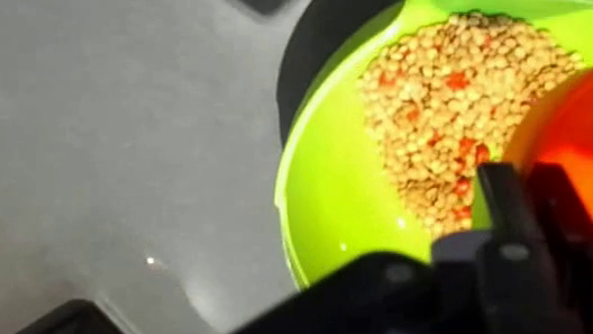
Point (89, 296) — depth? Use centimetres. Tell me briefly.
That's 45.4 centimetres.
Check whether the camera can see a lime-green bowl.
Yes
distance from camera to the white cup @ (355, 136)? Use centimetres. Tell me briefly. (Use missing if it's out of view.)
missing
